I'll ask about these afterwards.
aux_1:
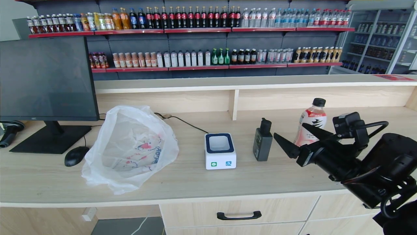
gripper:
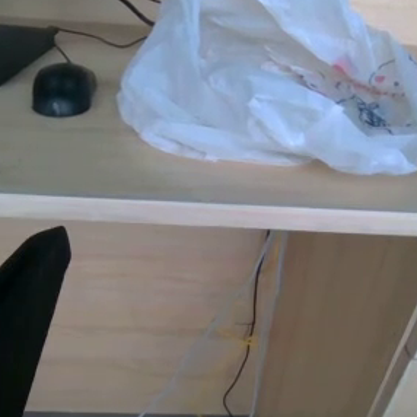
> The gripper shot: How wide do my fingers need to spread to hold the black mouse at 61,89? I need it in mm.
approximately 53 mm
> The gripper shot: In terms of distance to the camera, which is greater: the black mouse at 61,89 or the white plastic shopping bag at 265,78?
the black mouse
